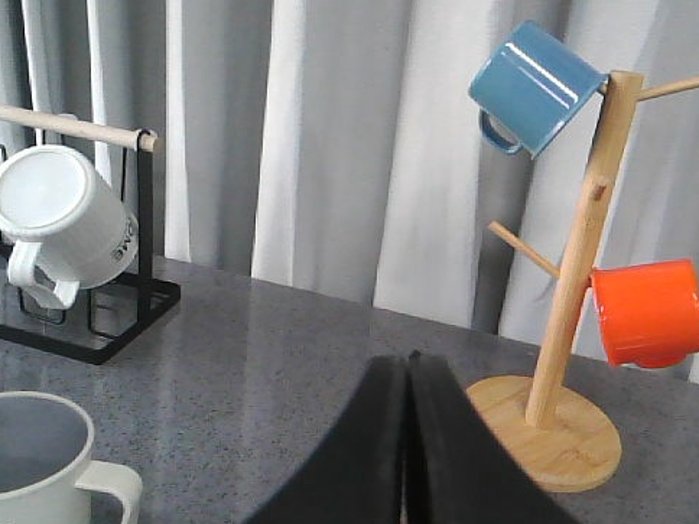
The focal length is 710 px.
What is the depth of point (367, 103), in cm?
69.7
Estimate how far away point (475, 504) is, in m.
0.071
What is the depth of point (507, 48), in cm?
48.5
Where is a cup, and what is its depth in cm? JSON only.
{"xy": [70, 227], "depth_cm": 51.9}
